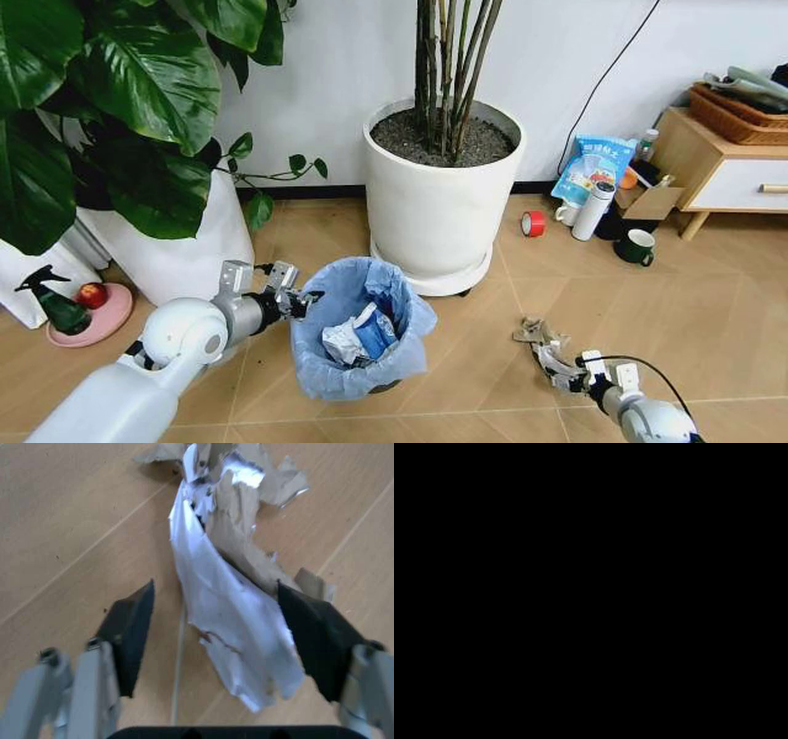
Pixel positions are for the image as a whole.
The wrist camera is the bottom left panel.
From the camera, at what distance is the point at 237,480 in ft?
0.521

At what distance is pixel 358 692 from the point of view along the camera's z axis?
78 mm

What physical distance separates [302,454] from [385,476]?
0.075 meters

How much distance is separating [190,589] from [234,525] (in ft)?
0.159

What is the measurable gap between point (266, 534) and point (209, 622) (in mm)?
71

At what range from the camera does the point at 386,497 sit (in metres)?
0.173

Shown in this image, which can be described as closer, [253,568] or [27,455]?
[253,568]

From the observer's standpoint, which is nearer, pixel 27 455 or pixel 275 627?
pixel 275 627

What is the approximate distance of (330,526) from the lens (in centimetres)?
16.4

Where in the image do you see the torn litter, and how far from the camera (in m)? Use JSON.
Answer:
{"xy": [229, 592], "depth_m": 0.134}

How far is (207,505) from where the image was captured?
15.0cm

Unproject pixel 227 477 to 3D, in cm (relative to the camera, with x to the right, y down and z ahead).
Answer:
(2.4, -6.6, 15.2)

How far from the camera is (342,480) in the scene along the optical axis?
0.580 ft

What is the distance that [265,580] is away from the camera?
0.135 m

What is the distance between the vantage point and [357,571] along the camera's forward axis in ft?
0.502

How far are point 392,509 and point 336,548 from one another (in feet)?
0.207

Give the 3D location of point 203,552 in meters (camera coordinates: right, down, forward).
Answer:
(0.006, -0.021, 0.140)
